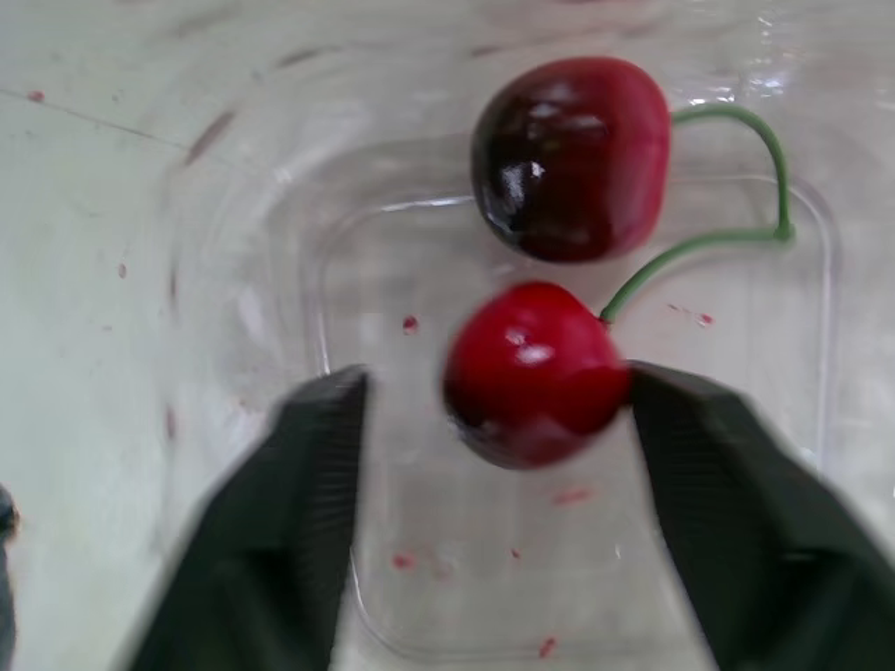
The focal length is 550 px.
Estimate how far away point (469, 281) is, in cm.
10.3
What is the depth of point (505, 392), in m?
0.088
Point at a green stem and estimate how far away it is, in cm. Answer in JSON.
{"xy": [781, 231], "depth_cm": 10.0}
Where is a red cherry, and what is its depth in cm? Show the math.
Location: (536, 380)
Opposite edges: (490, 301), (572, 454)
Span in pixels = √((572 − 490)² + (454 − 301)²) = 174 px
True span ≈ 3.0 cm
Depth = focal length × true span ÷ span in pixels = 550 × 3.0 ÷ 174 = 9.5 cm
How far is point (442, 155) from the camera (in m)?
0.098
